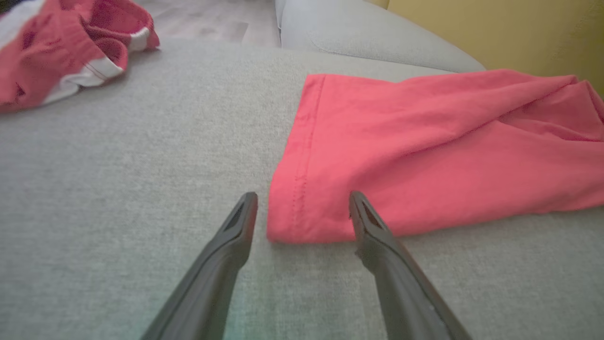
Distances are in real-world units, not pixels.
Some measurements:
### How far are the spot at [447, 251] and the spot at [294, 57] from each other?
Approximately 28.1 centimetres

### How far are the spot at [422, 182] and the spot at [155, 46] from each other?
Approximately 31.6 centimetres

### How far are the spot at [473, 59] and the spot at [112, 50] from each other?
Approximately 85.1 centimetres

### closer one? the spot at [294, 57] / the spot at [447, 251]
The spot at [447, 251]

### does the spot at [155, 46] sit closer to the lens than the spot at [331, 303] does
No

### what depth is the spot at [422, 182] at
Approximately 15.3 centimetres

